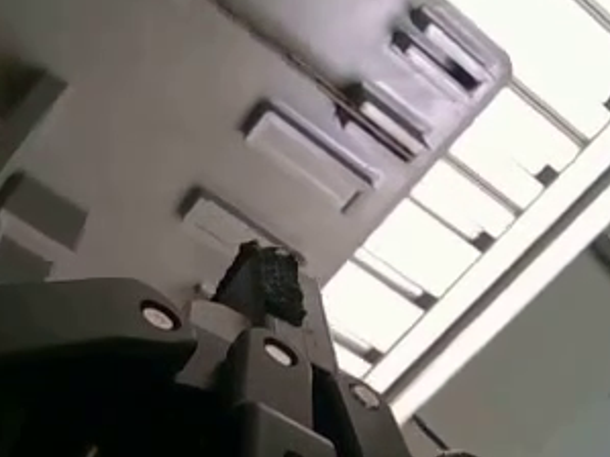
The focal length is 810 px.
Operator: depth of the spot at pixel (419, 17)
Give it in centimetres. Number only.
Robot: 32.4
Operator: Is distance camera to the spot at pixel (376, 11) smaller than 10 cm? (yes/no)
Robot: No.
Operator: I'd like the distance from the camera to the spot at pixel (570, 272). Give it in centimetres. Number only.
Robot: 130.7
